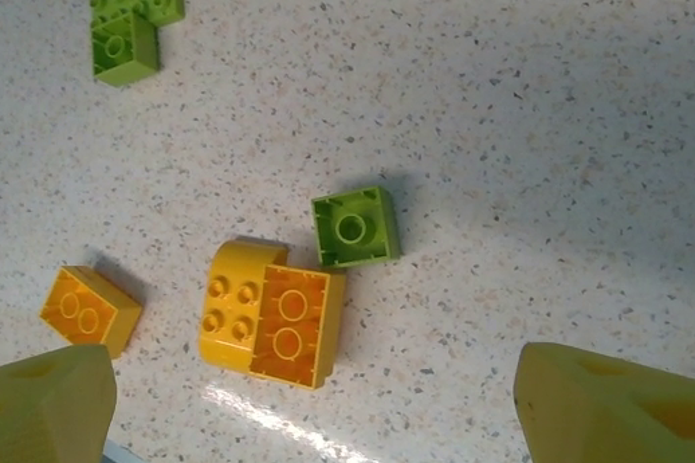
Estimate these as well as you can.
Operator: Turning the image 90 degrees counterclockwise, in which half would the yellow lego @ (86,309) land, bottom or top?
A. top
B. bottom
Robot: B
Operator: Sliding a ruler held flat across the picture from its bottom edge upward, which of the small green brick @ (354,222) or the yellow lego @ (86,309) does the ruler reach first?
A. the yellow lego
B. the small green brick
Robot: A
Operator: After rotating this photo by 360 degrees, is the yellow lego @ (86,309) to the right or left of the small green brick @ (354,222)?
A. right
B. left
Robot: B
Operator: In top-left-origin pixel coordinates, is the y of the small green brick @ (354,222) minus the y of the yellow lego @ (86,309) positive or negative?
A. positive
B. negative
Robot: B
